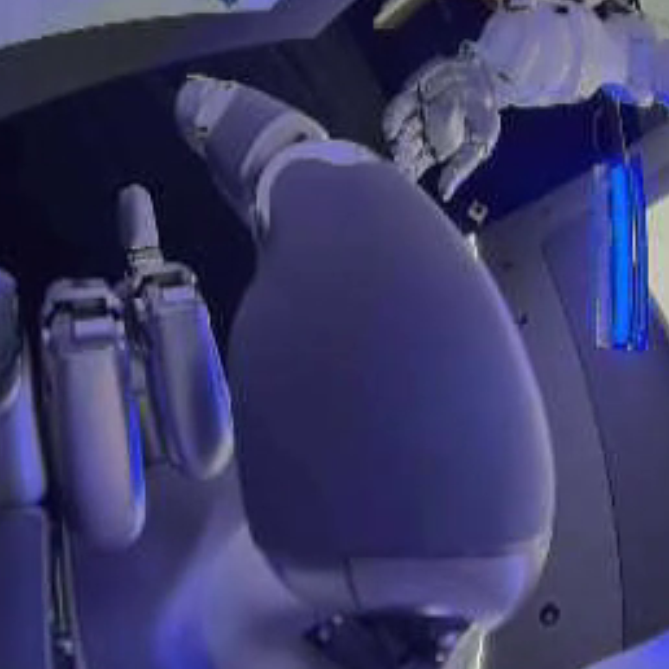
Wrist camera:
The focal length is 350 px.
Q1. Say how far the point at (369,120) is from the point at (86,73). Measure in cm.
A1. 223.7 centimetres

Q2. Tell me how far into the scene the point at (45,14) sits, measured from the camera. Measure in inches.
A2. 4.2 inches

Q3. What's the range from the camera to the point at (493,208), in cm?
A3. 295.6 centimetres

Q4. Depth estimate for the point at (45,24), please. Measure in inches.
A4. 4.4 inches

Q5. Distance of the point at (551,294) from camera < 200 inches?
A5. yes

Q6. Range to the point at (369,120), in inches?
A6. 85.5 inches

